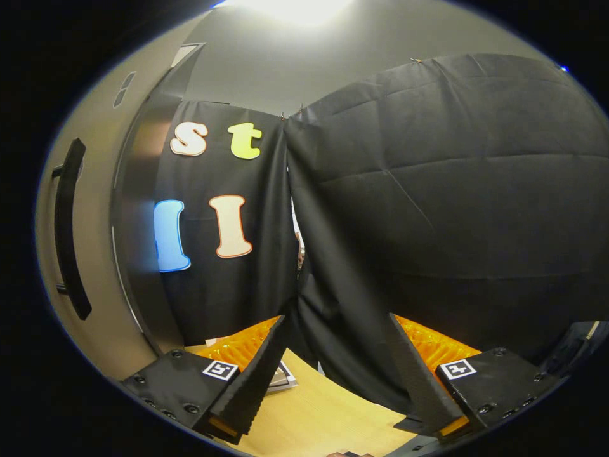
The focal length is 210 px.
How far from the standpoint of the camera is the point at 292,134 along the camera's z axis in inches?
41.93

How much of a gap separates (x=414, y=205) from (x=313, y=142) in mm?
618

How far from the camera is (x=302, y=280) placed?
1.048m

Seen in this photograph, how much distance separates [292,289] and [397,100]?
1.105 meters

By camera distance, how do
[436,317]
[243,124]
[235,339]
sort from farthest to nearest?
1. [243,124]
2. [436,317]
3. [235,339]

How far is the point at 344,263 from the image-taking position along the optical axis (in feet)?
2.590

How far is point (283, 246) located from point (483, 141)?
99.8 cm

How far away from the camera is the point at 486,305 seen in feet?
1.190

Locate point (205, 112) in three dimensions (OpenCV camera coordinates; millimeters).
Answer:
(-559, -689, 802)

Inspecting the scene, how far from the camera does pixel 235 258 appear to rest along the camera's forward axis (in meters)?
0.863

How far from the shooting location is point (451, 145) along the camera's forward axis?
0.429 m

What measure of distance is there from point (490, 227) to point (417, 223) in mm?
232

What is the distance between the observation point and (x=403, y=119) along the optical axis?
21.31 inches

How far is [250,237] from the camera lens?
3.083 feet

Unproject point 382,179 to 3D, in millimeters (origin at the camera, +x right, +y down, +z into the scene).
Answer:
(259, -193, 625)

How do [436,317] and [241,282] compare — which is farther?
[241,282]

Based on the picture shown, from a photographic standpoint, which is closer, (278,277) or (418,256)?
(418,256)

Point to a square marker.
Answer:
(458,368)
